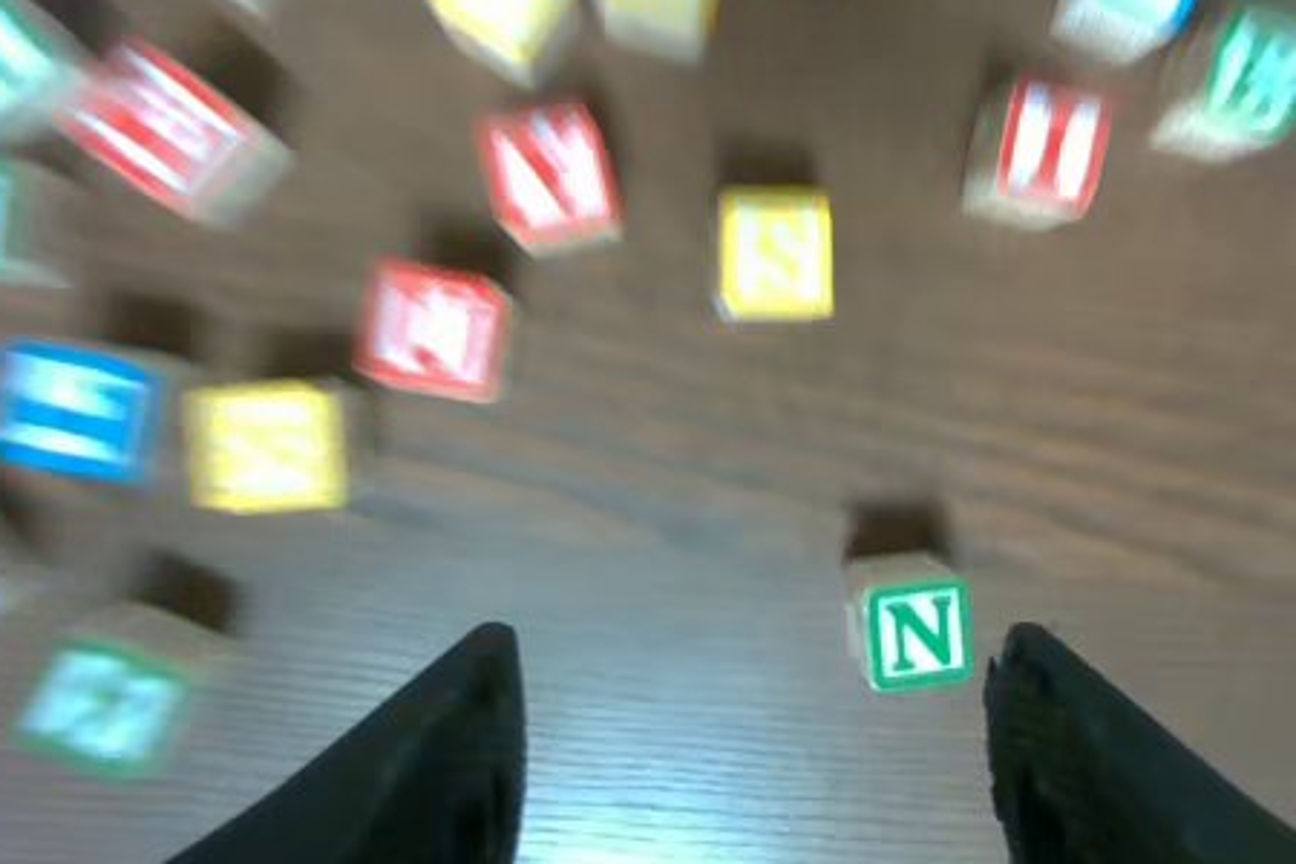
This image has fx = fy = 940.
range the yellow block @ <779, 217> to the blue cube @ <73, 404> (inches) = 7.4
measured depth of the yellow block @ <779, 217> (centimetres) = 25.8
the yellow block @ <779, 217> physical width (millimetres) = 30
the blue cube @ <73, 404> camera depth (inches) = 9.2
